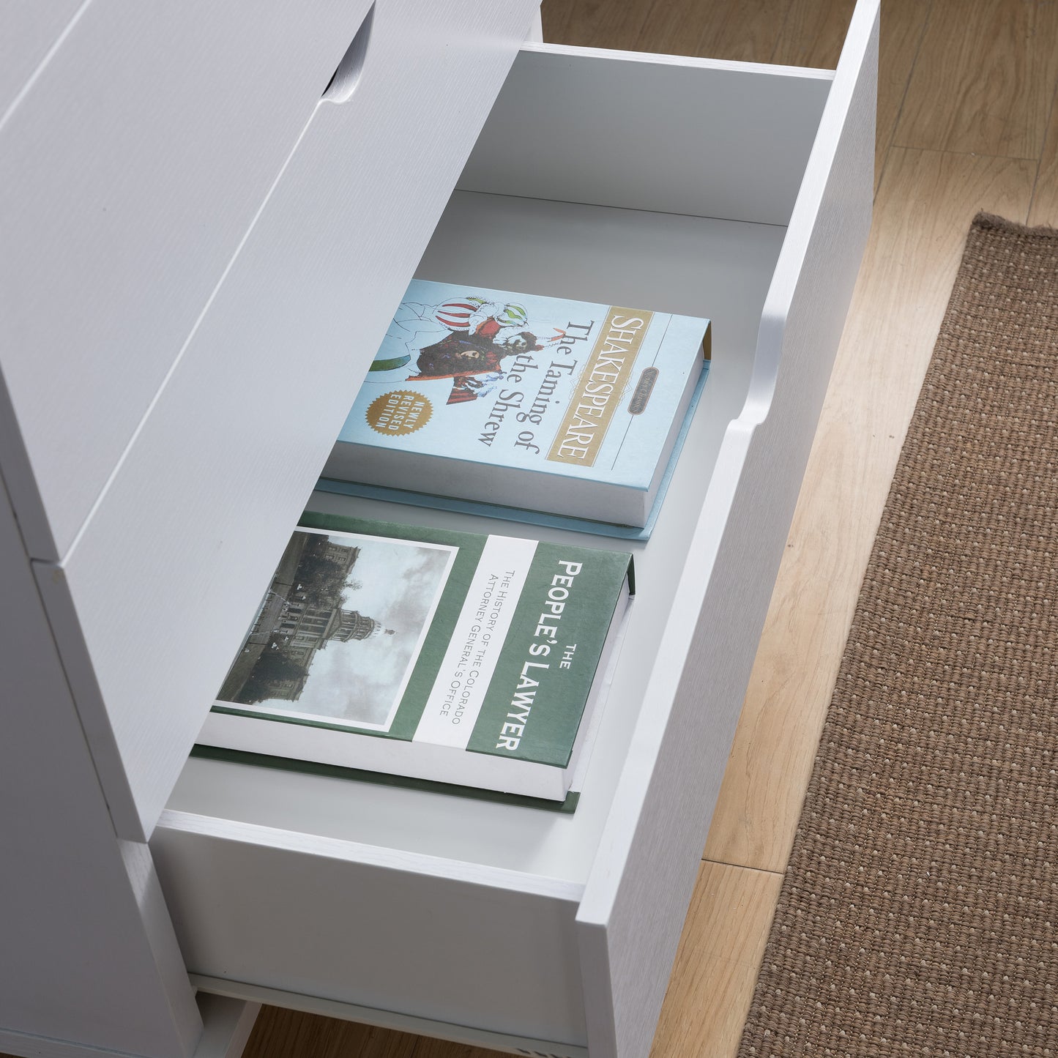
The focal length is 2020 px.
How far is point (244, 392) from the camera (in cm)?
98.7
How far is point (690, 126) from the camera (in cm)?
142.8
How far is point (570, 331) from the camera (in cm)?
134.8
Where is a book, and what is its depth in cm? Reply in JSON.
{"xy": [427, 654], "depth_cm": 115.2}
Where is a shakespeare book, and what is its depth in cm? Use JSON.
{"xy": [523, 403], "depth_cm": 129.5}
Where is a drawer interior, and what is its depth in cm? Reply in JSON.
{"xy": [605, 255], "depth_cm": 145.8}
